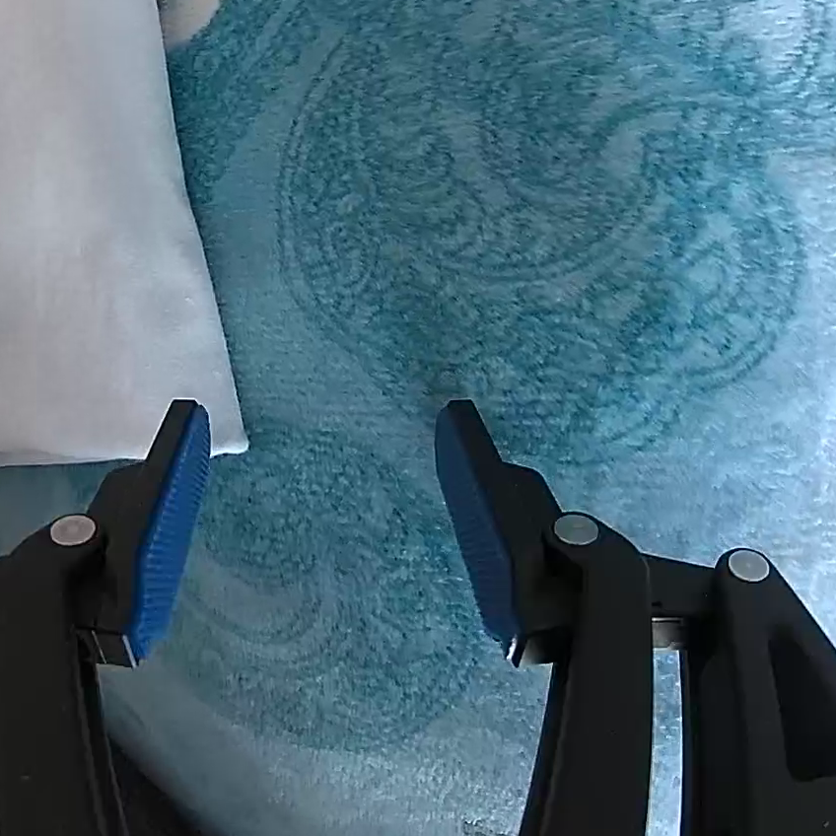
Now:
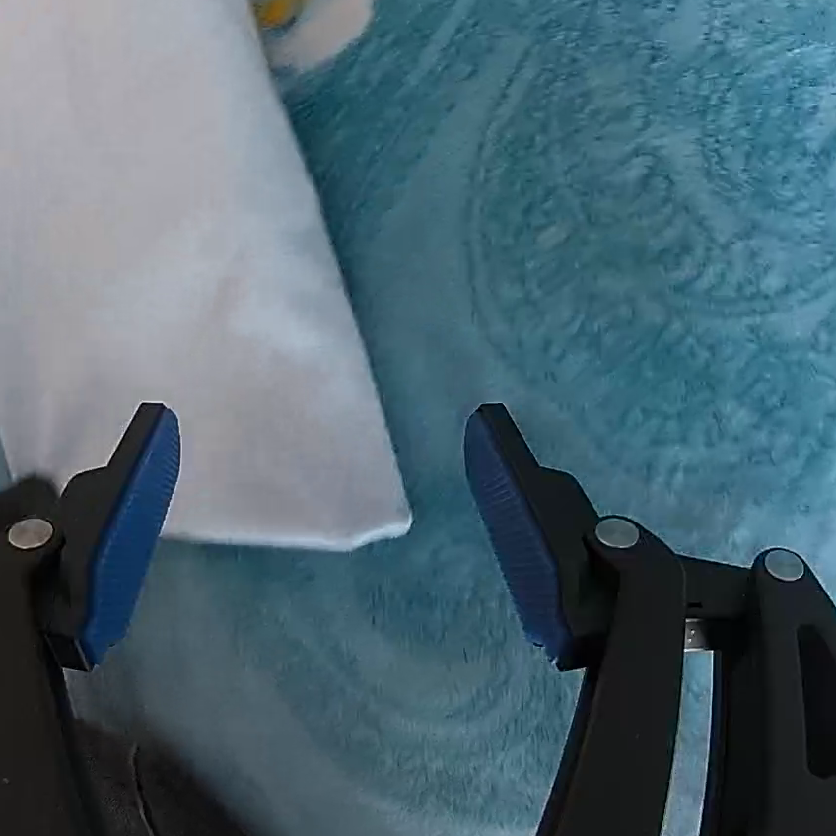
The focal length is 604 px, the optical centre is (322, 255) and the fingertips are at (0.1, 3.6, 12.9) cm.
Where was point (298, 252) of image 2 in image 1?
[169, 211]
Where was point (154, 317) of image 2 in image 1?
[50, 270]
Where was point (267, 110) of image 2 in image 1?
[156, 78]
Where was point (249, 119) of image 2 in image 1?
[141, 85]
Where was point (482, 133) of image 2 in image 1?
[297, 113]
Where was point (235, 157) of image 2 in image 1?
[126, 119]
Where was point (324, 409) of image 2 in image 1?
[183, 350]
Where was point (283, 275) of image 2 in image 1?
[157, 231]
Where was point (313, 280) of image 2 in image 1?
[179, 236]
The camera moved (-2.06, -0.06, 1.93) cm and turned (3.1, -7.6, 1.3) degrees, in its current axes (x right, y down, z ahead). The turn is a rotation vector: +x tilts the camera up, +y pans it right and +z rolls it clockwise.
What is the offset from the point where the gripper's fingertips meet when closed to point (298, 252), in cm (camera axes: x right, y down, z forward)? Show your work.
Same point in image 1: (169, 211)
Lens distortion: too large to triangulate
Depth by eye ≈ 13.1 cm
Right of the camera = (x − centre x) × depth / focal length = (298 − 322) × 13.1 / 604 = -0.5 cm
Down from the camera = (y − centre y) × depth / focal length = (252 − 255) × 13.1 / 604 = -0.1 cm
From the fingertips = (right, down, depth) − fingertips = (-0.5, -0.1, 13.1) − (0.1, 3.6, 12.9) = (-0.6, -3.7, 0.2) cm
Between the fingers? no
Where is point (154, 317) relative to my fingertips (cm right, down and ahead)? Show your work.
Same point in image 1: (50, 270)
Lens distortion: too large to triangulate
Depth by eye ≈ 15.2 cm
Right of the camera ≈ -4.4 cm
Down from the camera ≈ 1.6 cm
From the fingertips = (right, down, depth) − fingertips = (-4.4, 1.6, 15.2) − (0.1, 3.6, 12.9) = (-4.5, -2.0, 2.3) cm
Between the fingers? no
